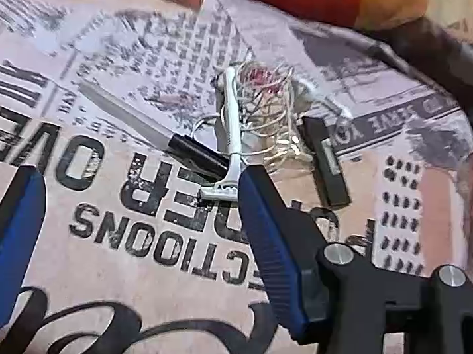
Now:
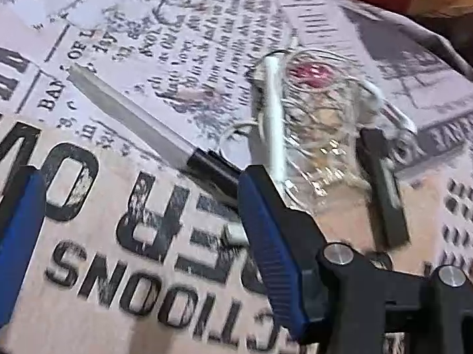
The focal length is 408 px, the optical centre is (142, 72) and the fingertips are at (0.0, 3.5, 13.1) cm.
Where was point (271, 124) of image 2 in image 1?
[230, 115]
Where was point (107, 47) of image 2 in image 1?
[106, 66]
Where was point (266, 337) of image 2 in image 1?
[237, 271]
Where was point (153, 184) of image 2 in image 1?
[145, 161]
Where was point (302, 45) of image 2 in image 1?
[256, 58]
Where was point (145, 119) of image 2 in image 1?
[137, 116]
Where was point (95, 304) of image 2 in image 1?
[106, 248]
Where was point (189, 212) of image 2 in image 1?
[172, 180]
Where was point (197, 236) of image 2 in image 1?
[179, 197]
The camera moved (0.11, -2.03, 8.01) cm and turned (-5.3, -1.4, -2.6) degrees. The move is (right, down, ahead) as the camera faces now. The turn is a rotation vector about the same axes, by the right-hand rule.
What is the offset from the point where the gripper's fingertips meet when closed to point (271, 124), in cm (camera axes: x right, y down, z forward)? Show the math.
In image 1: (230, 115)
Lens distortion: small
Corrected for the turn = (230, 115) rotated by (5.3, 1.4, 2.6) degrees = (239, 81)
Shift in y = 81 - 124 = -43 px
Pixels from centre = 81 - 72 = 9 px
Depth = (focal length × move down - pixels from centre × move ahead) / shift = (408 × (-2.03) - 9 × 8.01) / (-43) = (-828.24 - 72.09) / (-43) = -900.33 / (-43) = 20.9 cm
Right of the camera ≈ 6.9 cm
Down from the camera ≈ 2.8 cm
Offset = (right, down, depth) - fingertips = (6.9, 2.8, 20.9) - (0.0, 3.5, 13.1) = (6.9, -0.7, 7.8) cm
If I closed now, would that point be between the fingertips? no
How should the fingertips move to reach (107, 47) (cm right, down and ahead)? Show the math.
In image 1: (106, 66)
Lens distortion: small
Corrected for the turn = (106, 66) rotated by (5.3, 1.4, 2.6) degrees = (117, 27)
Shift in y = 27 - 47 = -20 px
Pixels from centre = 27 - 72 = -45 px
Depth = (focal length × move down - pixels from centre × move ahead) / shift = (408 × (-2.03) - (-45) × 8.01) / (-20) = (-828.24 - (-360.45)) / (-20) = -467.79 / (-20) = 23.4 cm
Right of the camera = (x - centre x) × depth / focal length = (107 - 142) × 23.4 / 408 = -2.0 cm
Down from the camera = (y - centre y) × depth / focal length = (47 - 72) × 23.4 / 408 = -1.4 cm
Offset = (right, down, depth) - fingertips = (-2.0, -1.4, 23.4) - (0.0, 3.5, 13.1) = (-2.0, -4.9, 10.3) cm
If I closed now, would that point be between the fingertips? no
